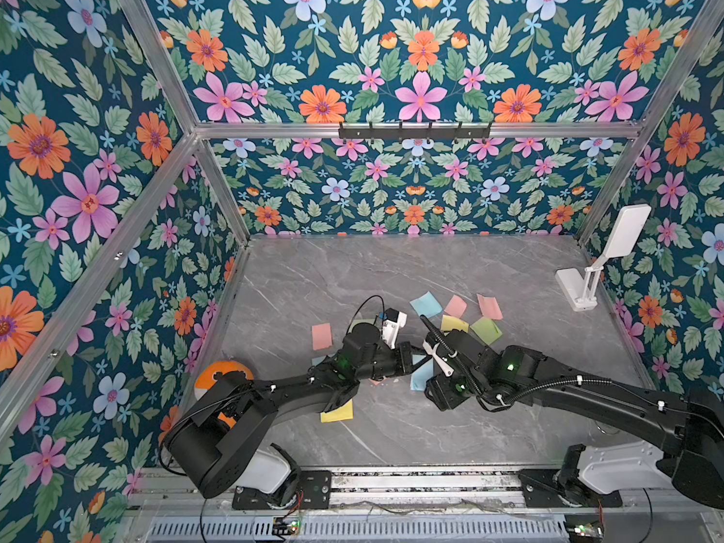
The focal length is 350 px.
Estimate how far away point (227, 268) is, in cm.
117.5
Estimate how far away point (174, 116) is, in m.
0.897
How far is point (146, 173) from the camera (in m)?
0.805
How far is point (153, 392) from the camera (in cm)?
83.1
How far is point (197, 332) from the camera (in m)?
1.012
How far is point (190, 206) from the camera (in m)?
0.976
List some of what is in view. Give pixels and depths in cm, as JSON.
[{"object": "torn pink memo page", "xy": [455, 307], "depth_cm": 104.8}, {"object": "white phone stand", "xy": [579, 288], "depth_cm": 102.0}, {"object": "black hook rail", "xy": [371, 133], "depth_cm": 93.5}]
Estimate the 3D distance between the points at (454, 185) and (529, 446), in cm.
74.4
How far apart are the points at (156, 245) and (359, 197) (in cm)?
57.1
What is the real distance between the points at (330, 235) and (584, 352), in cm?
86.5
